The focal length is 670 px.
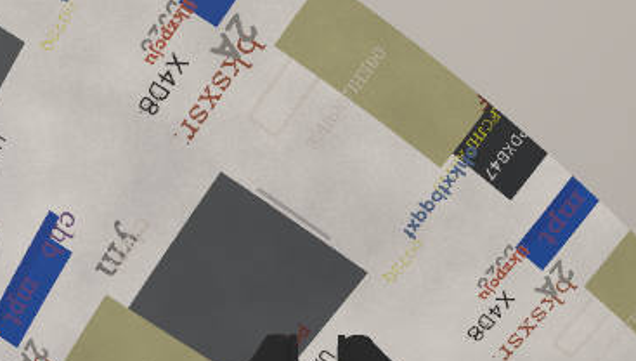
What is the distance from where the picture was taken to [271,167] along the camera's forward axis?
0.175 meters

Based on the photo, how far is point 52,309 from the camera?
18.1 cm

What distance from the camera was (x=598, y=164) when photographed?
178 millimetres

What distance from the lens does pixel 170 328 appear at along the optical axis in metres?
0.184

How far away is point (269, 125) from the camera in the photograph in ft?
0.564

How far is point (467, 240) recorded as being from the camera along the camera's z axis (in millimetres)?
182
